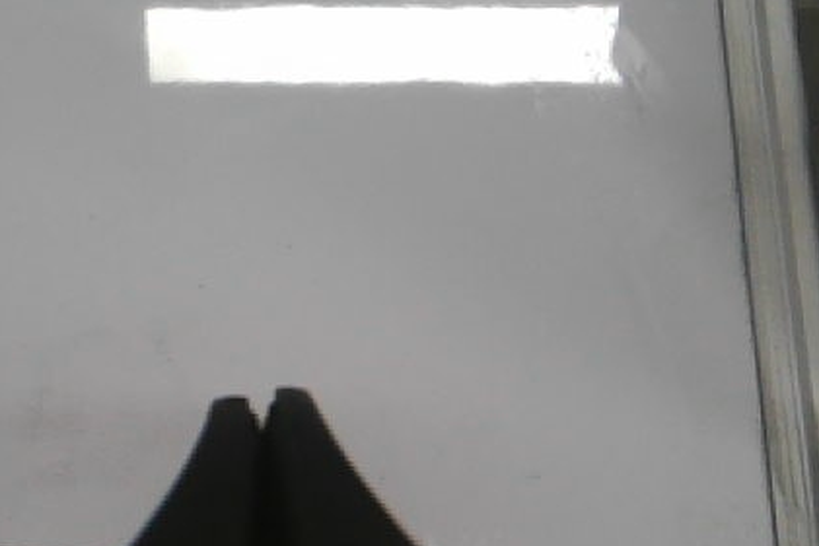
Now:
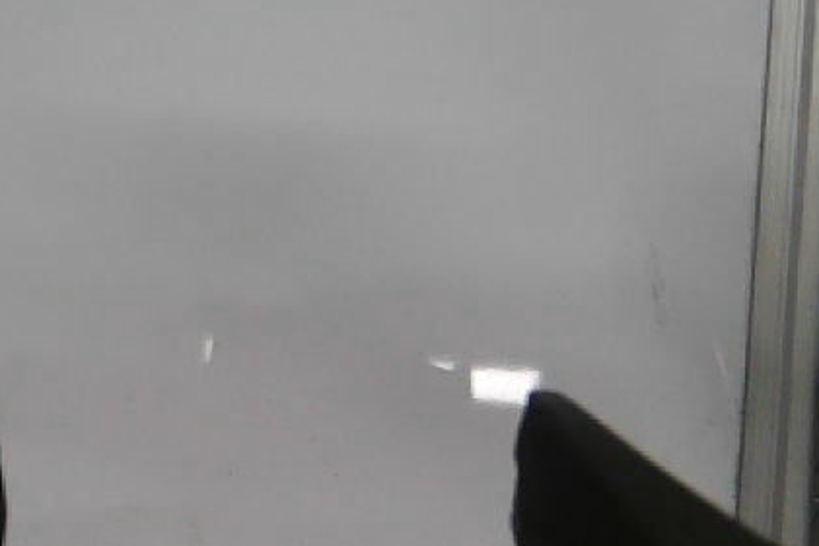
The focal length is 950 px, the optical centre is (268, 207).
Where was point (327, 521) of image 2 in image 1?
[311, 333]
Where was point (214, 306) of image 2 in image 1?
[185, 125]
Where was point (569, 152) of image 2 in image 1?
out of view
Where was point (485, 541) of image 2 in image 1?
[483, 343]
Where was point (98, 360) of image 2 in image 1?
[64, 185]
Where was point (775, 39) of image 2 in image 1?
out of view
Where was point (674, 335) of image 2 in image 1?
[657, 124]
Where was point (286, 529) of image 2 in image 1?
[267, 344]
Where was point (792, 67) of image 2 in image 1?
out of view
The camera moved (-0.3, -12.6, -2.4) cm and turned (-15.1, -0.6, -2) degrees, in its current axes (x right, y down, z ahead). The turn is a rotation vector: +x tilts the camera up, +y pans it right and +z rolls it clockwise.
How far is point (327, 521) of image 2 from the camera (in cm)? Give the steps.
In image 1: (311, 333)
Lens distortion: small
With the camera's turn undone = (311, 333) rotated by (15.1, 0.6, 2) degrees = (321, 83)
Shift in y = 83 - 521 = -438 px
Pixels from centre = 83 - 207 = -124 px
Depth = (focal length * move down - pixels from centre * move ahead) / shift = (950 * (-12.6) - (-124) * (-2.4)) / (-438) = (-11970 - 297.6) / (-438) = -12267.6 / (-438) = 28.0 cm
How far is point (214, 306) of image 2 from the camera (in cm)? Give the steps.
In image 1: (185, 125)
Lens distortion: small
With the camera's turn undone = (185, 125) rotated by (15.1, 0.6, 2) degrees = (198, -142)
Shift in y = -142 - 306 = -448 px
Pixels from centre = -142 - 207 = -349 px
Depth = (focal length * move down - pixels from centre * move ahead) / shift = (950 * (-12.6) - (-349) * (-2.4)) / (-448) = (-11970 - 837.6) / (-448) = -12807.6 / (-448) = 28.6 cm
